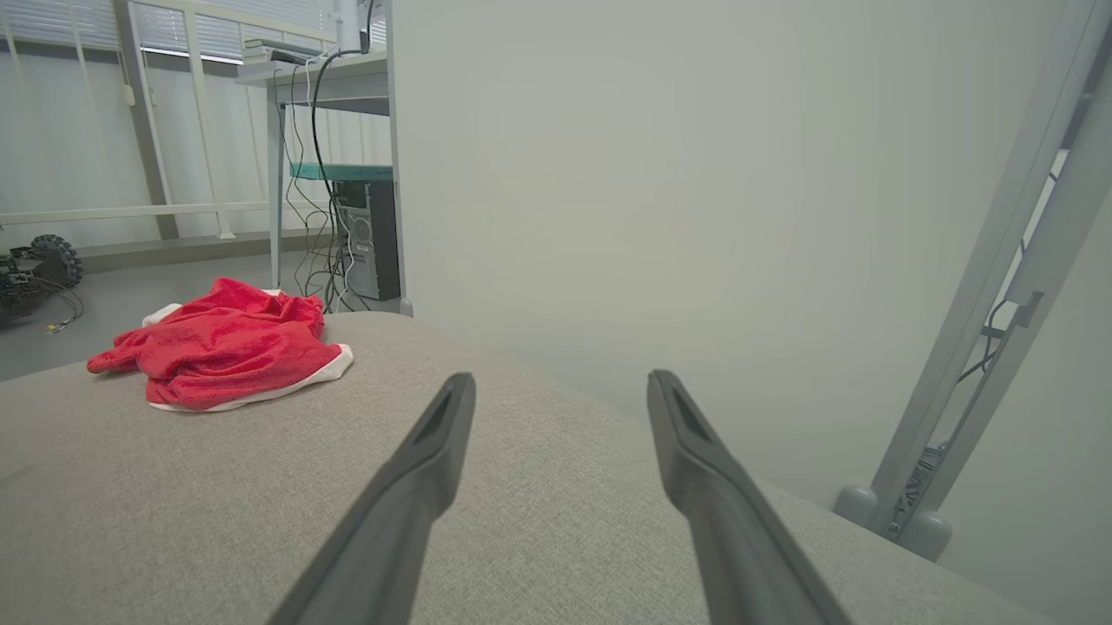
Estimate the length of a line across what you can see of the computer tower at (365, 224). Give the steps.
Actual size ≈ 40.7 cm
Edge pixels: (362, 181), (371, 298)
Apparent size = √((371 - 362)² + (298 - 181)²) = 117 px
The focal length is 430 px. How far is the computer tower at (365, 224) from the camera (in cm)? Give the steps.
Distance = focal length · actual size / apparent size = 430 · 40.7 / 117 = 149.6 cm
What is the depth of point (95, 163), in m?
1.659
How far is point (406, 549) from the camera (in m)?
0.067
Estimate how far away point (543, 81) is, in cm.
62.6
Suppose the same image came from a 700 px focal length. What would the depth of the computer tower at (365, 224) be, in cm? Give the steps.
Distance = focal length · actual size / apparent size = 700 · 40.7 / 117 = 243.5 cm
